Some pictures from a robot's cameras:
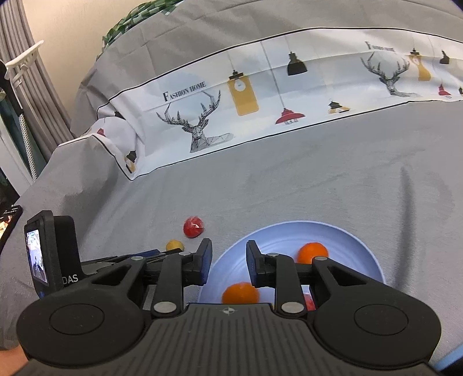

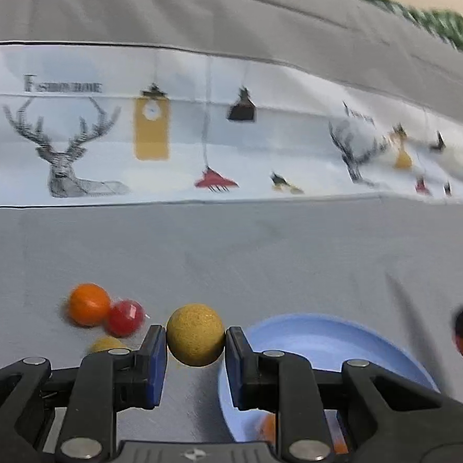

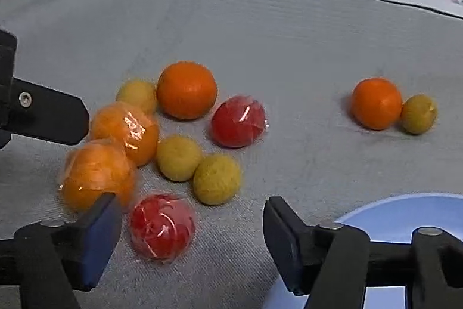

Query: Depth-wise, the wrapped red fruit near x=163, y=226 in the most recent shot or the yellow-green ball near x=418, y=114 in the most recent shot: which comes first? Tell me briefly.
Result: Going with the wrapped red fruit.
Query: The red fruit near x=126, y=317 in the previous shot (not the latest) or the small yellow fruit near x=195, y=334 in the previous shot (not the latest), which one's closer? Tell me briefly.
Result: the small yellow fruit
